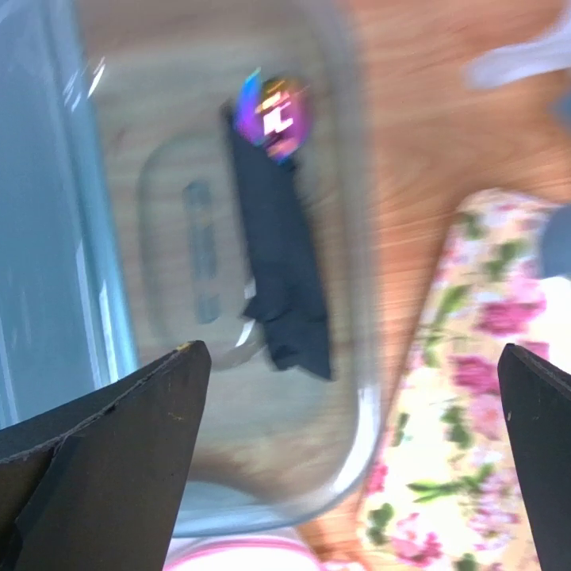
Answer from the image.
Operator: I need the approach-axis distance from the fingertips to the black paper napkin at column 286, row 274.
Robot: 17.9 cm
Operator: Tell me if the black paper napkin at column 286, row 274 is further right than the fingers. Write 1 for yes and 0 for no.
Robot: 0
